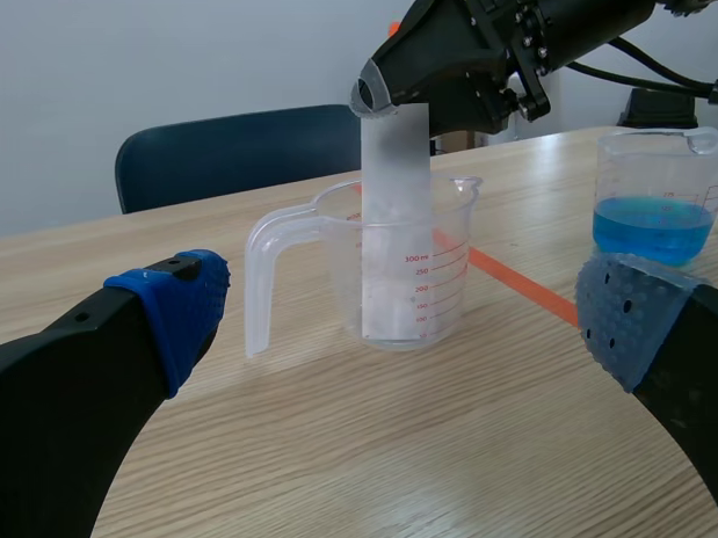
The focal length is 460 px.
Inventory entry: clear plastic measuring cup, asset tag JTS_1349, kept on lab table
Who's closer to the camera, the point seen at (396, 201) or the surface at (673, 466)?
The surface at (673, 466).
Please tell me the depth of the surface at (368, 77) as seen from the camera.
Approximately 9.8 in.
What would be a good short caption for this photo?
Robot gripper dipping a white strip into a measuring cup
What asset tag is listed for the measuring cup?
JTS_1349
Okay, the surface at (218, 100) versus the surface at (282, 429): which one's closer to the camera?
The surface at (282, 429).
i need the depth for the surface at (416, 472)
Approximately 7.7 in.
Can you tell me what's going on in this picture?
A black robot gripper holds a white strip inside a clear measuring cup on a wooden table, with a container of blue liquid off to the right and two more gripper fingers in the foreground.
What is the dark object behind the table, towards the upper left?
The back of a chair
